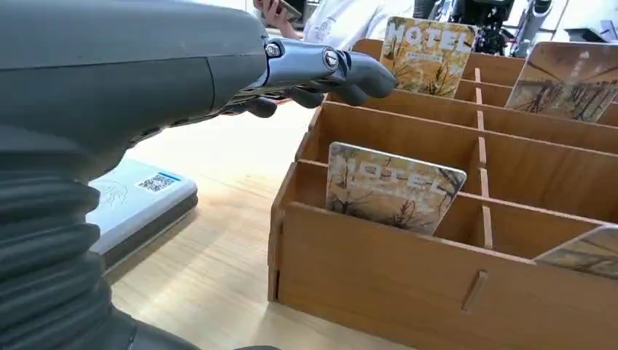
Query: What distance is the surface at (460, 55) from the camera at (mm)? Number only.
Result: 180
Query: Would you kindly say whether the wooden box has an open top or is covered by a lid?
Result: Open top
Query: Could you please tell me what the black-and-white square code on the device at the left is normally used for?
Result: Scanning to get information
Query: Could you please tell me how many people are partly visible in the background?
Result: One person
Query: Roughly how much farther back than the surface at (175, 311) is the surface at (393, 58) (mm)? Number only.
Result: 31
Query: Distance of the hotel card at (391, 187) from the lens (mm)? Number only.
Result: 125
